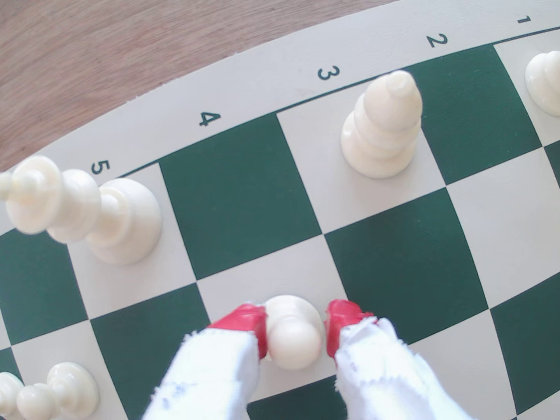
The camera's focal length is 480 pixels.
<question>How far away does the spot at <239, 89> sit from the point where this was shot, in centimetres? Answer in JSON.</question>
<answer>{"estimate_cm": 13.8}</answer>
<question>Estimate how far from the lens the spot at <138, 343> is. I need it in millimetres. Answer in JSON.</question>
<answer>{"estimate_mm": 130}</answer>
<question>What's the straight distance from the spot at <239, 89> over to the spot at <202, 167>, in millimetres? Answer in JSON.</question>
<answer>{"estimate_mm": 26}</answer>
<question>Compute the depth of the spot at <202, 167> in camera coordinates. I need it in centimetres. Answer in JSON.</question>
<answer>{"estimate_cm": 13.5}</answer>
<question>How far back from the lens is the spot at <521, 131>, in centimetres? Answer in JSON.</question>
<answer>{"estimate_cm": 12.8}</answer>
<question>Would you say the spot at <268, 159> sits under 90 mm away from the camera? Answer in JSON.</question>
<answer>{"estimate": false}</answer>
